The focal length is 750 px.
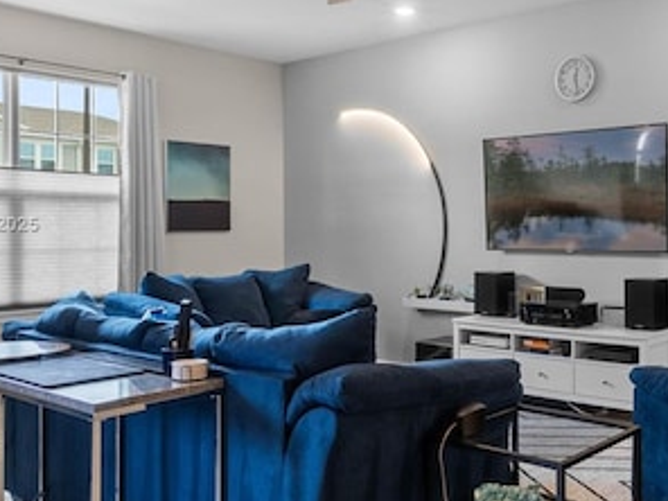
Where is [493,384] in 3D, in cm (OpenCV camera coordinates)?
(57, 48, 264)

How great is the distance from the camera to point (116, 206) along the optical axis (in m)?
6.52

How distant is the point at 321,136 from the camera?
7.12 metres

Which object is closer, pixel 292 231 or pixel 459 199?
pixel 459 199

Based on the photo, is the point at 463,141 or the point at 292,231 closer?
the point at 463,141

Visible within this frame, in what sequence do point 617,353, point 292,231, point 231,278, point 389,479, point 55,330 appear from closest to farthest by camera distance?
point 389,479, point 55,330, point 617,353, point 231,278, point 292,231

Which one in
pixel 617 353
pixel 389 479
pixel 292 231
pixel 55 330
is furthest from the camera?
pixel 292 231

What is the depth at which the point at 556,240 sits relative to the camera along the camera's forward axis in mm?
5227

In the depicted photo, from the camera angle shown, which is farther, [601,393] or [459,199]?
[459,199]

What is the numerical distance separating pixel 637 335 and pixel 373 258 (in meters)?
2.78

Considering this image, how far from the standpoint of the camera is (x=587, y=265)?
5109 millimetres

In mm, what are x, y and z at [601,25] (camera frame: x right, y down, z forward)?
(1861, -1570, 4950)

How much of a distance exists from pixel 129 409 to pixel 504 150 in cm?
396

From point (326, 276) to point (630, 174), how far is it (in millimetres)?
3194

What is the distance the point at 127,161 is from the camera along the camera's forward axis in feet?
21.0

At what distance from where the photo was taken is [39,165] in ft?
20.1

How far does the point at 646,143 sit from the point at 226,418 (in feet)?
11.3

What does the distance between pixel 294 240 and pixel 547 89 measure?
121 inches

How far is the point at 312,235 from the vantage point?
7269 mm

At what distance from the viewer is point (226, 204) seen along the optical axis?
23.3 ft

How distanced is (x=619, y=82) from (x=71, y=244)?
170 inches

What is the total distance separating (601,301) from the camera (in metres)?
5.03

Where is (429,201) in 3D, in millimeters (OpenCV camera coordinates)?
(812, -405, 6201)
